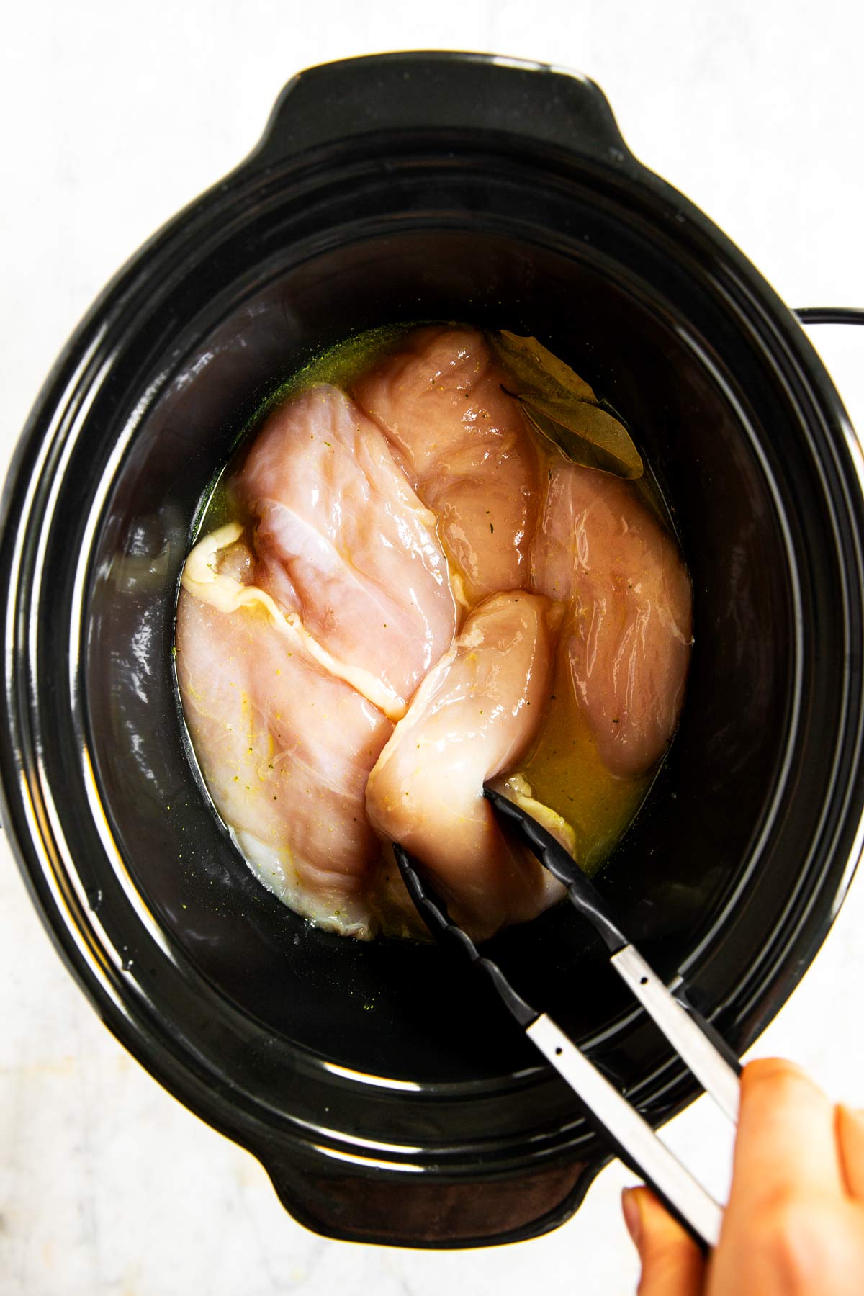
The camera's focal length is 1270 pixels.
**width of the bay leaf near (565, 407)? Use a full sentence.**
The real-world width of the bay leaf near (565, 407) is close to 2.5 cm.

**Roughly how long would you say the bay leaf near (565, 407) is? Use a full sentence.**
Judging from the image, the bay leaf near (565, 407) is about 7.5 cm long.

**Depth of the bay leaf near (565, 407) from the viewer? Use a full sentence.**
From the viewpoint of this photo, the bay leaf near (565, 407) is 46.8 cm away.

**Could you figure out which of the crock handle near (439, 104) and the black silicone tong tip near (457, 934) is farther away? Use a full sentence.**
Of the pair the crock handle near (439, 104) and the black silicone tong tip near (457, 934), the one farther out is the black silicone tong tip.

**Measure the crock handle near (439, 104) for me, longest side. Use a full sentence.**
The length of the crock handle near (439, 104) is about 9.4 cm.

